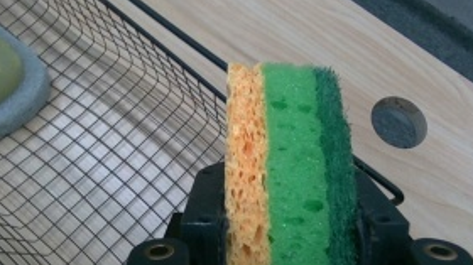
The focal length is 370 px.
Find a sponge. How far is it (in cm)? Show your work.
Position in the image: (289, 156)
Endpoints: (229, 216), (354, 218)
Size in pixels = sqrt((354 - 229)^2 + (218 - 216)^2) = 125 px
Real size ≈ 2.7 cm
Depth = focal length * real size / size in pixels = 370 * 2.7 / 125 = 8.0 cm
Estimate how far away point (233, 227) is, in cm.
8.0
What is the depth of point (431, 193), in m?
0.289
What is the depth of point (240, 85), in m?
0.091
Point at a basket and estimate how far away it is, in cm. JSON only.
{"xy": [43, 198], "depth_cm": 25.4}
